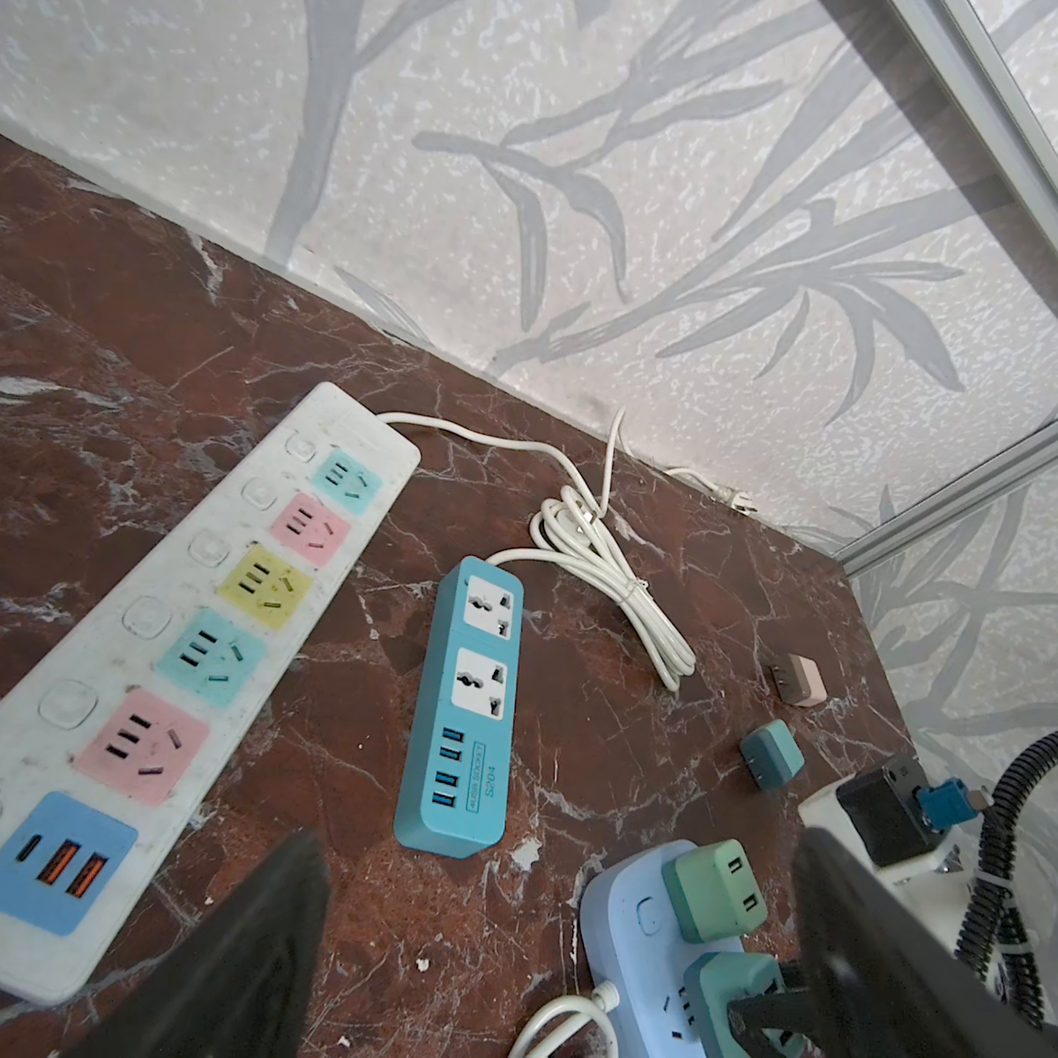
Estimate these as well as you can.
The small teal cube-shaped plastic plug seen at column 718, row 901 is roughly 4.9 cm across.
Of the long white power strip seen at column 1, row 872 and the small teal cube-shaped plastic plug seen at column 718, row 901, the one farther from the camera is the small teal cube-shaped plastic plug.
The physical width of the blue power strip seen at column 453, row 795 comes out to 5.5 cm.
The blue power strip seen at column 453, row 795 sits 30.6 cm from the camera.
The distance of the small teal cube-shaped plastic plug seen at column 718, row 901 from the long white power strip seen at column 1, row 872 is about 31.4 cm.
